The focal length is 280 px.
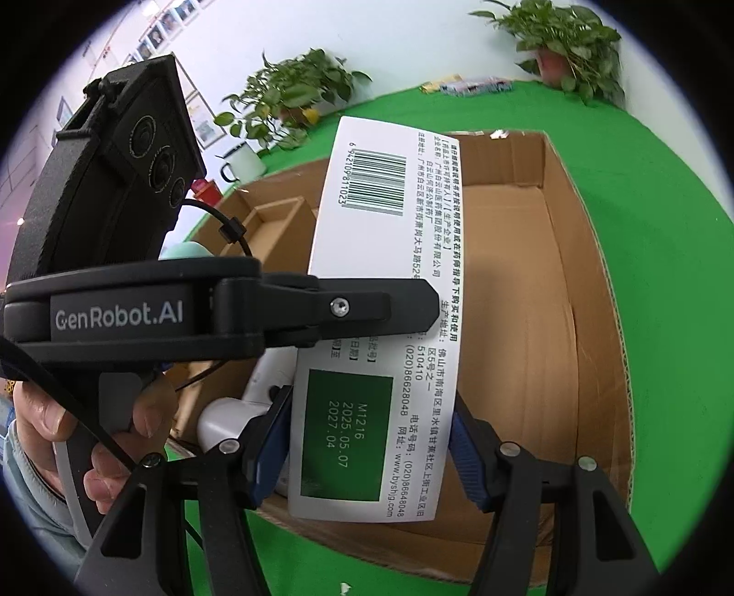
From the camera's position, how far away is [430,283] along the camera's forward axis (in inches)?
4.26

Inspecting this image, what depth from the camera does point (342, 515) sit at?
0.303ft

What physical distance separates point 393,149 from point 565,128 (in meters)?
0.471

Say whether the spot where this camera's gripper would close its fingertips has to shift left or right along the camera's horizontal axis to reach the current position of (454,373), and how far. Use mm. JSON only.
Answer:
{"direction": "right", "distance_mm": 32}

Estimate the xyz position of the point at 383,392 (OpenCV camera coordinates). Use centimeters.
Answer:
(0.5, 2.9, 10.1)

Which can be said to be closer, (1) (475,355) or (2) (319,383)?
(2) (319,383)

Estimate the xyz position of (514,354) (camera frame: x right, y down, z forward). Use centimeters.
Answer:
(9.6, 2.6, 16.7)

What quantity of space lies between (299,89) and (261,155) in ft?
0.842

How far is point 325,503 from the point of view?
0.093 meters

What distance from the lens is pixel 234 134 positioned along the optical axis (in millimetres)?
770

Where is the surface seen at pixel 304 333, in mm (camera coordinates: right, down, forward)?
(-19, 5, 80)

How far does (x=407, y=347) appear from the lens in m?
0.104

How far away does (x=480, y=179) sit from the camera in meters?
0.269

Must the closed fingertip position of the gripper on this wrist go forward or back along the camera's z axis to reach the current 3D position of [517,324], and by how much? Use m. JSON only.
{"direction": "forward", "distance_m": 0.048}

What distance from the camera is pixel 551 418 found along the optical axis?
134 millimetres

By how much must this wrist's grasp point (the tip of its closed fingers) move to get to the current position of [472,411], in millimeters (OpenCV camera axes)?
(62, 22, 28)

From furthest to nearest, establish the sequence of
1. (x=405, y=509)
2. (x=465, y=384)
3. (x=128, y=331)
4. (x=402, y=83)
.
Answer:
(x=402, y=83) → (x=465, y=384) → (x=405, y=509) → (x=128, y=331)

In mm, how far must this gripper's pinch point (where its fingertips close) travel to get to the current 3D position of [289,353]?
75

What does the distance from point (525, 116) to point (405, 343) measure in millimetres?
567

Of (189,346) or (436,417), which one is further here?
(436,417)

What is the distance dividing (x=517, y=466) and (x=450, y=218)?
0.324 feet

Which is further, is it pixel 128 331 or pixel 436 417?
pixel 436 417

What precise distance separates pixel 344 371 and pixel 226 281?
0.179 feet

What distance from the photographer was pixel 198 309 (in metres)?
0.060

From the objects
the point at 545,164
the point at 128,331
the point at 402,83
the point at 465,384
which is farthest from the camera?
the point at 402,83

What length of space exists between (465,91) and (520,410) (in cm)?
76.4

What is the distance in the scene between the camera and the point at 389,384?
10.2 cm
